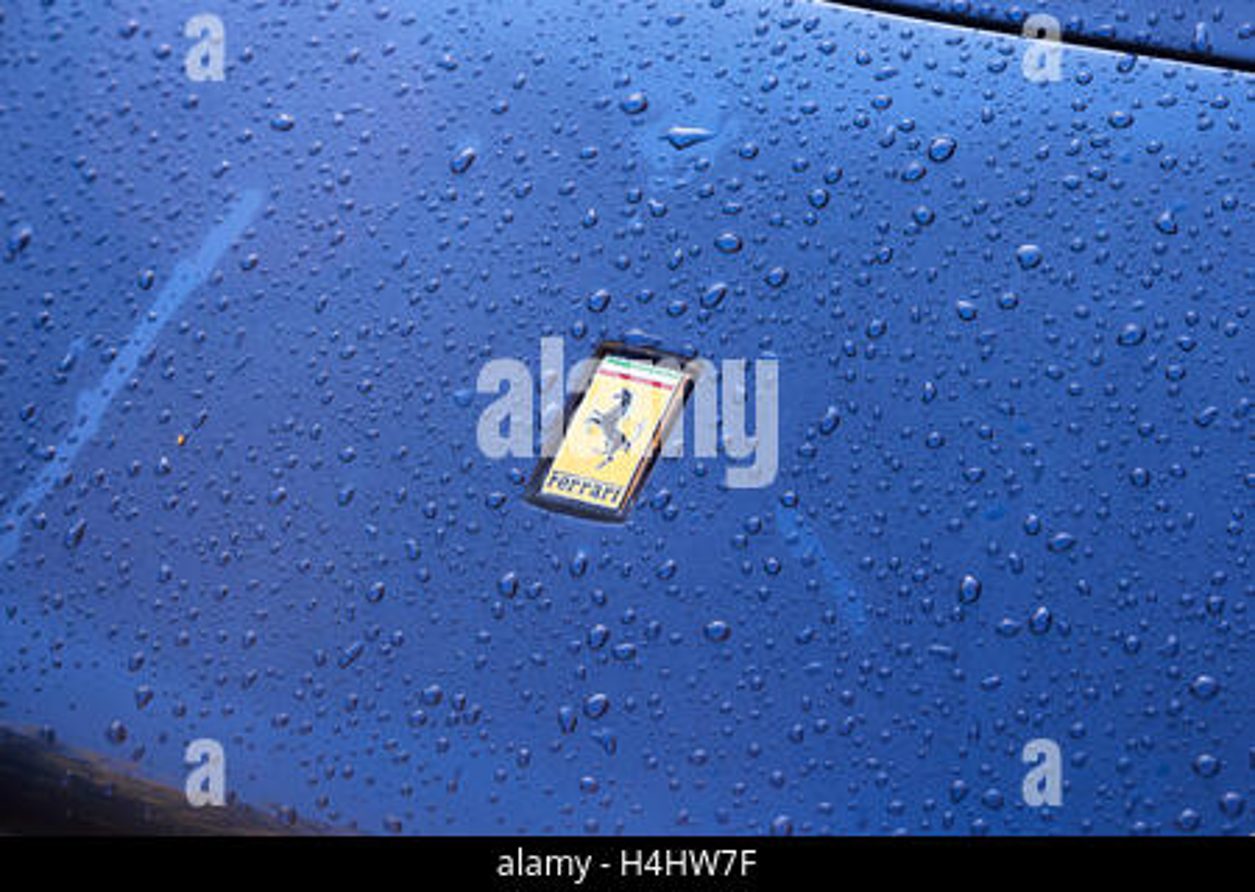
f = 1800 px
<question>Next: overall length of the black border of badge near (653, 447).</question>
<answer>5.5 centimetres or so.</answer>
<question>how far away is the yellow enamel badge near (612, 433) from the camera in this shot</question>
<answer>Depth: 51.1 centimetres.</answer>
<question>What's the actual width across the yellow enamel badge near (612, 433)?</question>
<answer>About 2.8 centimetres across.</answer>
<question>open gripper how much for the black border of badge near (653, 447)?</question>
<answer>My estimate is 3.0 centimetres.</answer>
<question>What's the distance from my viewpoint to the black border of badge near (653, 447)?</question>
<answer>The camera is 50.9 centimetres from the black border of badge near (653, 447).</answer>
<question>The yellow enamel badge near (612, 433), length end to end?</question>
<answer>It measures roughly 5.3 centimetres.</answer>
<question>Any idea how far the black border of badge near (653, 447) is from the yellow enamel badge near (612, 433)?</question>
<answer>Looks like 1.3 centimetres.</answer>
